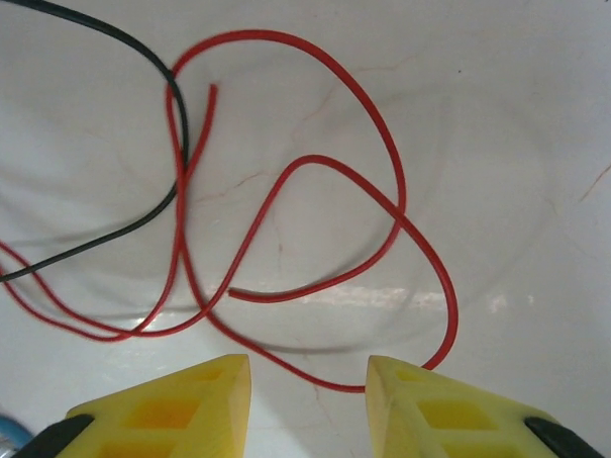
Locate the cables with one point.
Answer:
(398, 207)

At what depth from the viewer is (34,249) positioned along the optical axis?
21.3 centimetres

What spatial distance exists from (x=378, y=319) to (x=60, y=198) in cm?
16.9

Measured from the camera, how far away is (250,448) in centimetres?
22.2

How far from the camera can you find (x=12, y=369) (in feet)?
0.807

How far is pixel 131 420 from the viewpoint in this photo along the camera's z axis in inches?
2.56

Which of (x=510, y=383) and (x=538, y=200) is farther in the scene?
(x=510, y=383)

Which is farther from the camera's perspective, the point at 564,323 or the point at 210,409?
the point at 564,323

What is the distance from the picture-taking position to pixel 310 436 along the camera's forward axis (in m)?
0.210

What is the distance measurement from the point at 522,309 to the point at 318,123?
11.5 cm

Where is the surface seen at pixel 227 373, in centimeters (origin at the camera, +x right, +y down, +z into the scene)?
(-1.6, 2.9, 8.0)

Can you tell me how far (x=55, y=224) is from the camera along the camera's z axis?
20.5 cm

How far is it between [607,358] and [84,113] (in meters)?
0.253

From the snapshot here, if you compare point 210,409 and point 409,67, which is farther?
point 409,67

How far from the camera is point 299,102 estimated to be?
16.1 centimetres

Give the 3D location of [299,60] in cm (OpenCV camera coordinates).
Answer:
(-0.2, -6.6, 15.6)

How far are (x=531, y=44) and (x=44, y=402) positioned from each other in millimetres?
320

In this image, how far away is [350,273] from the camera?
0.178m
